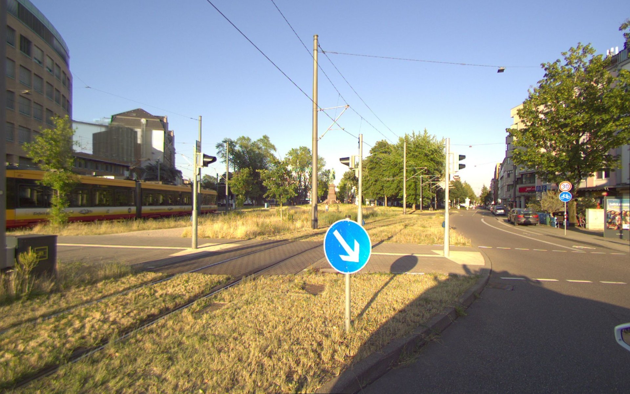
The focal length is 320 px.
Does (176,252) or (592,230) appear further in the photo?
(592,230)

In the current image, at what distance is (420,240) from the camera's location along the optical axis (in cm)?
1306

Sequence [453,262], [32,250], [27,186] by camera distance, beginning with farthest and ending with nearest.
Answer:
[27,186]
[453,262]
[32,250]

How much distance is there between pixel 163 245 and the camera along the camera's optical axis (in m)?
10.1

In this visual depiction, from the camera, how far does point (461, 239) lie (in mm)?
13122

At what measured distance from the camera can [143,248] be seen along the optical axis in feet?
31.8

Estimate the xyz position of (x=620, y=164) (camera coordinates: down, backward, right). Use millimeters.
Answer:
(-3611, -34448, 32309)

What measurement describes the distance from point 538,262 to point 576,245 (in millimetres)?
6595

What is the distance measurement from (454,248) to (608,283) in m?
4.75

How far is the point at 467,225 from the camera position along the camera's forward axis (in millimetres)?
24569

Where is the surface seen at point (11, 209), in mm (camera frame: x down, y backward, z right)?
(528, -16648, -15749)

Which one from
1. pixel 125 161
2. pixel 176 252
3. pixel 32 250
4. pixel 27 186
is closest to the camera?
pixel 32 250

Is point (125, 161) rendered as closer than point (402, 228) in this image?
No

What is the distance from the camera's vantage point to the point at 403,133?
6578 cm

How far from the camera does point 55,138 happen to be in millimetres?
15525

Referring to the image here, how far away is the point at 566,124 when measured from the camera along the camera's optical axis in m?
27.9

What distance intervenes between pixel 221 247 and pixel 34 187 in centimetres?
1847

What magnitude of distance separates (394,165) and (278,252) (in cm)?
6210

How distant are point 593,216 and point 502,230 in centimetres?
1164

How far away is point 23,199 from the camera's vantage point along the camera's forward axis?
1774cm

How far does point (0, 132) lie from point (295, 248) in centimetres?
741

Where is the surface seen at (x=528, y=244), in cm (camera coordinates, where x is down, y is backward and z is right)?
(177, -1317, 859)

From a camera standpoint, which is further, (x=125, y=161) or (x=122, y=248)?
(x=125, y=161)
